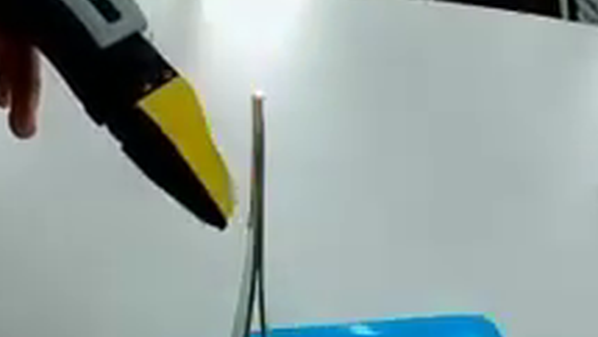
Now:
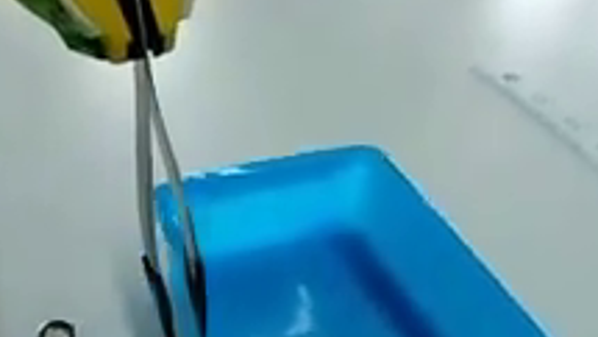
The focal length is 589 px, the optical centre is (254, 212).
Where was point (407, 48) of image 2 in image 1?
[536, 156]
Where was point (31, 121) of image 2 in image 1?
[117, 183]
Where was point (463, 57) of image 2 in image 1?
[593, 174]
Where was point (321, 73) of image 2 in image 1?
[441, 177]
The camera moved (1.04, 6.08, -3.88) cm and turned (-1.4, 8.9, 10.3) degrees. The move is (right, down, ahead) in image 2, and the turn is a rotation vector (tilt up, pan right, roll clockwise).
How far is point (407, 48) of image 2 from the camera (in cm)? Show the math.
Same point in image 1: (536, 156)
Lens distortion: too large to triangulate
Depth by eye ≈ 54.4 cm
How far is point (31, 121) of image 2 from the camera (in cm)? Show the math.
Same point in image 1: (117, 183)
Lens distortion: too large to triangulate
Depth by eye ≈ 41.3 cm
